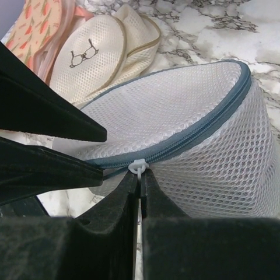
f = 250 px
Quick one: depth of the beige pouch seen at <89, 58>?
about 40.9 cm
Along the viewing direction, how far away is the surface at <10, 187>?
about 13.5 cm
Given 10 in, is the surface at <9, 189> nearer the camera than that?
yes
